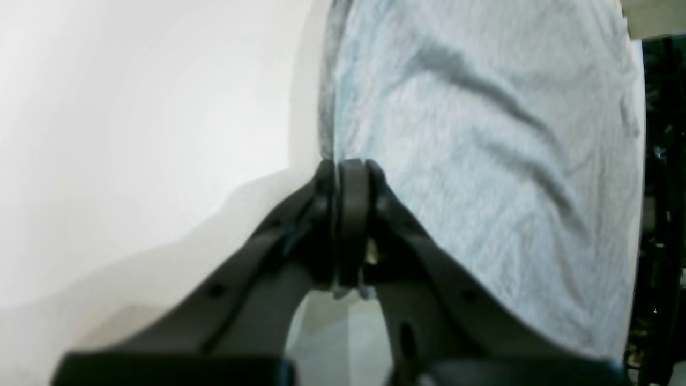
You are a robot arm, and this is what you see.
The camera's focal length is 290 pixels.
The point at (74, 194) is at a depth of 8.2 cm.
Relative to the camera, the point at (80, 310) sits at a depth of 8.5 cm.
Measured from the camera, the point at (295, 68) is 11.3 cm away.
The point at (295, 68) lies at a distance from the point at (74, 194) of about 8.2 cm.
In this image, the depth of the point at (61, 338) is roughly 8.3 cm.
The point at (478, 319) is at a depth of 5.6 cm.
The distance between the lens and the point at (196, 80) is 9.7 cm.
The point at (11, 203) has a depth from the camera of 7.6 cm.
